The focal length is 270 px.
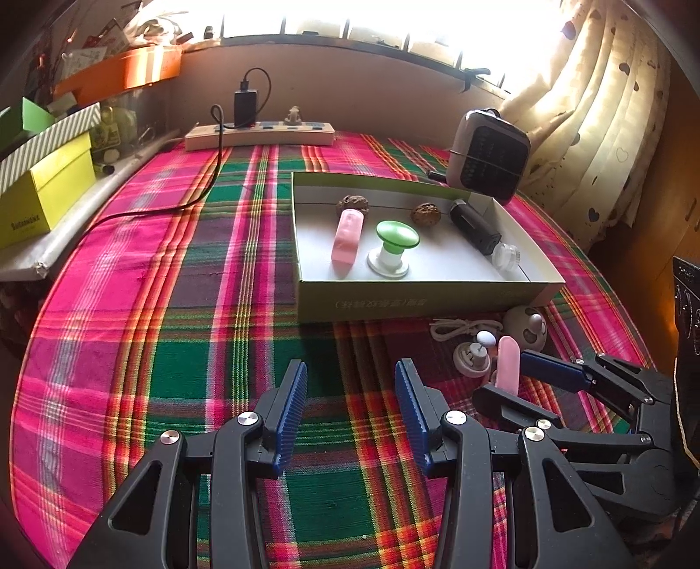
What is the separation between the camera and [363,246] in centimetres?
22.2

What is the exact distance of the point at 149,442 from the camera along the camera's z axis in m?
0.095

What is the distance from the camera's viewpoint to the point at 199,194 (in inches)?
9.52

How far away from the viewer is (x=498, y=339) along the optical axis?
16.9cm

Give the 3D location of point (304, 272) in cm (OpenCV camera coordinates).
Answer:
(-3.2, -1.8, 18.9)

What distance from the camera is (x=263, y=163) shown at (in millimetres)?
316

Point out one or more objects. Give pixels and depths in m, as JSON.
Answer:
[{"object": "power strip", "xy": [260, 134], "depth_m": 0.357}, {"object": "small heater", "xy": [488, 155], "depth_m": 0.299}]

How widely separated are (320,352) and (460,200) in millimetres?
226

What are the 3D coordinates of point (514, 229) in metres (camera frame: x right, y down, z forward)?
(0.185, -0.076, 0.256)

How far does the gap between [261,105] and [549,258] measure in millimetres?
621

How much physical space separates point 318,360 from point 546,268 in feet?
0.766

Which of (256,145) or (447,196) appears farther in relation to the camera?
(256,145)

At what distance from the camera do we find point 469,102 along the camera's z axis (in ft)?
1.607

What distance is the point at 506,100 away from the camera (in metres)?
0.432

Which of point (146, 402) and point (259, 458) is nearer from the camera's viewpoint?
point (259, 458)

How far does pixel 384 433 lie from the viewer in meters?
0.127

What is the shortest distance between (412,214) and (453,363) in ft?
0.503

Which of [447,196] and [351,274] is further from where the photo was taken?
[447,196]
